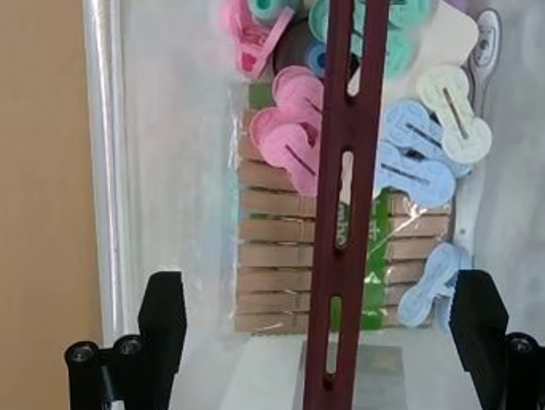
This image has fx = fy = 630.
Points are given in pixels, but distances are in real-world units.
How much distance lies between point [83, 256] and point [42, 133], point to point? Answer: 9.5 cm
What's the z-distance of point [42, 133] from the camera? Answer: 44.7 cm
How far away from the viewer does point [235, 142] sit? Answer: 37.4 cm
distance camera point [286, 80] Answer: 34.2 cm
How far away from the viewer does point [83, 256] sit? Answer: 46.9 cm
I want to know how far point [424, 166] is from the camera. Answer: 34.1 cm
